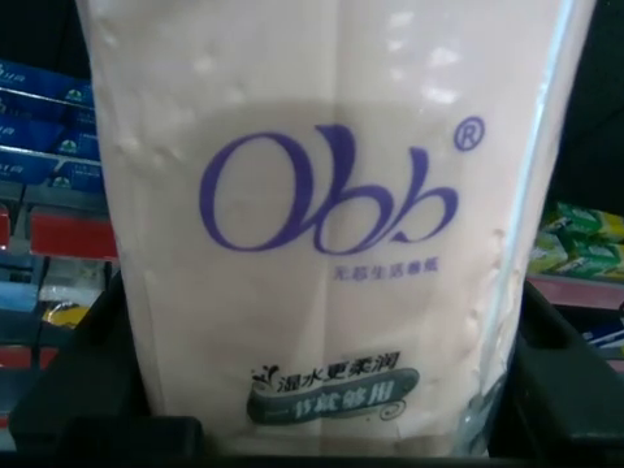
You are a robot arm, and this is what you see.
Which is more close to camera, point 21,70 or point 77,50?
point 21,70

Given 460 mm, is point 614,52 nearer the camera than that? Return a boolean.
False

Distance from point 77,50 to point 614,52 in mm? Number only.
794

Give me the range from the camera to point 27,349. Report lengths in mm. Number only.
643

From point 33,156, how far is point 27,349 in mm? Number only.
475

Distance of point 79,213 relative to point 21,70 in mm? Number only.
128

